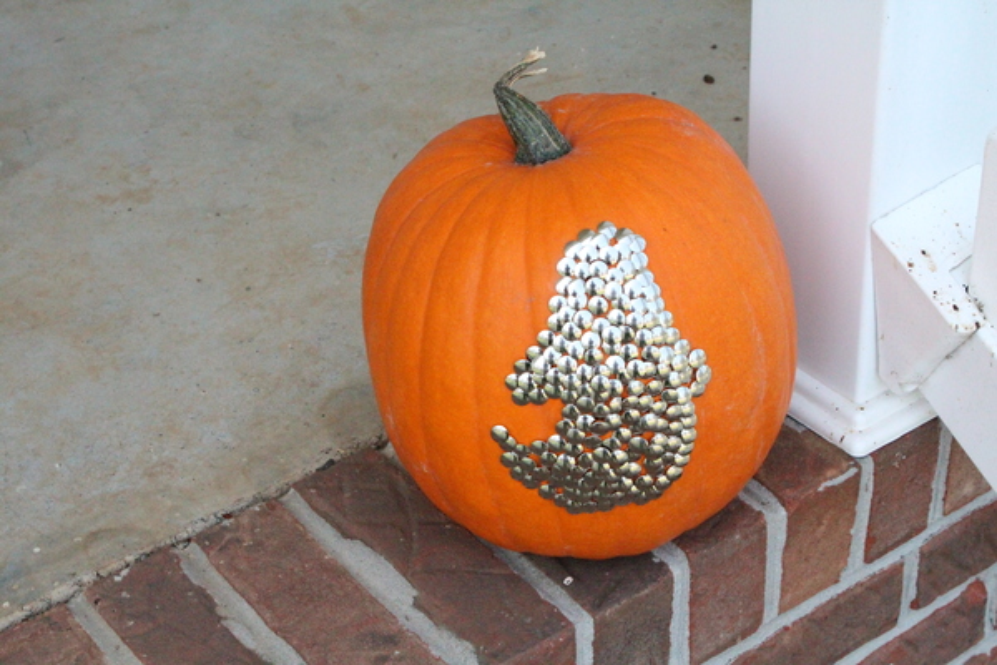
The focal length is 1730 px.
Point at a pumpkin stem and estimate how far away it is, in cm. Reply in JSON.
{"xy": [529, 118], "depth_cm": 99.7}
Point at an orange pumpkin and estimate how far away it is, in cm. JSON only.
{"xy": [579, 321], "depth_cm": 94.5}
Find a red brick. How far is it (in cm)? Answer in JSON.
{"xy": [811, 511], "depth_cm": 112.1}
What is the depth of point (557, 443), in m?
0.970
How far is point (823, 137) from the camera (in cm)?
106.9
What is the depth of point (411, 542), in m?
1.091
